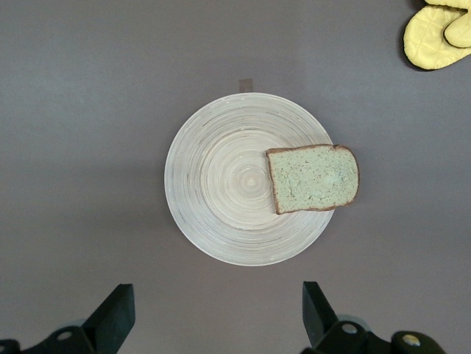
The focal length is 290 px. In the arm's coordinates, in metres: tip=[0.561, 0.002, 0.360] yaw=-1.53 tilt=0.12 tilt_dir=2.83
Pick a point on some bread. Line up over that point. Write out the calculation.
Bread: at (314, 177)
Spot straight below the gripper: (240, 175)
Gap right in the image ≈ 0.124 m
Gap up in the image ≈ 0.003 m
Image right, in the arm's axes = (cos(yaw), sin(yaw)) = (cos(-1.53), sin(-1.53)) = (0.041, -0.999)
Image up, in the arm's axes = (-sin(yaw), cos(yaw)) = (0.999, 0.041)
Move = gap right × image right + gap up × image up = 0.124 × (0.041, -0.999) + 0.003 × (0.999, 0.041) = (0.008, -0.124) m
New position = tip + move = (0.561, 0.002) + (0.008, -0.124) = (0.569, -0.122) m
Distance to move = √(0.008² + (-0.124)²) = 0.124 m
Lined up already (within 0.02 m)? 0.124 ≥ 0.02, so no
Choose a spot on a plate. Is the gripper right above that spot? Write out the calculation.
Plate: at (218, 182)
Spot straight below the gripper: (240, 175)
Gap right in the image ≈ -0.040 m
Gap up in the image ≈ -0.012 m
Image right, in the arm's axes = (cos(yaw), sin(yaw)) = (cos(-1.53), sin(-1.53)) = (0.041, -0.999)
Image up, in the arm's axes = (-sin(yaw), cos(yaw)) = (0.999, 0.041)
Move = gap right × image right + gap up × image up = -0.040 × (0.041, -0.999) + (-0.012) × (0.999, 0.041) = (-0.014, 0.039) m
New position = tip + move = (0.561, 0.002) + (-0.014, 0.039) = (0.547, 0.041) m
Distance to move = √((-0.014)² + 0.039²) = 0.041 m
Lined up (within 0.02 m)? 0.041 ≥ 0.02, so no
